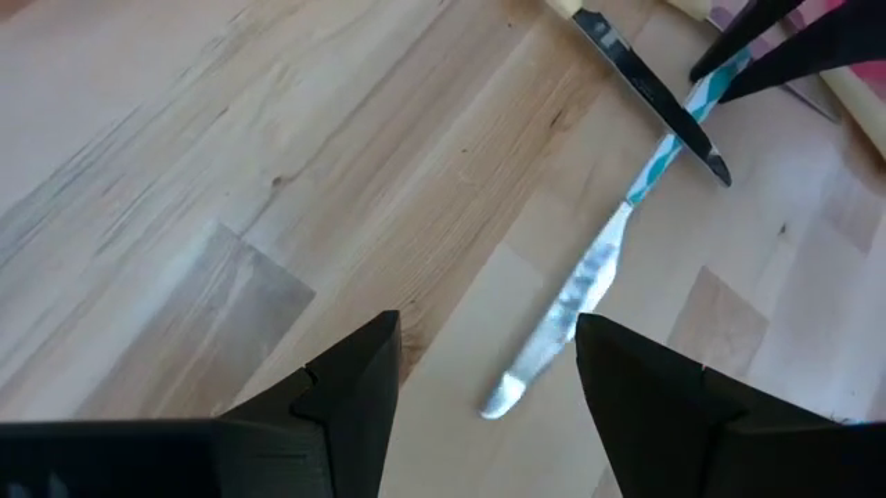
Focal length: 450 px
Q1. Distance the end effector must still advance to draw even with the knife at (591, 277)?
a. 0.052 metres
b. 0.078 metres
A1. b. 0.078 metres

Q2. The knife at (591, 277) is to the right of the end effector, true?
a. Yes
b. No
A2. a. Yes

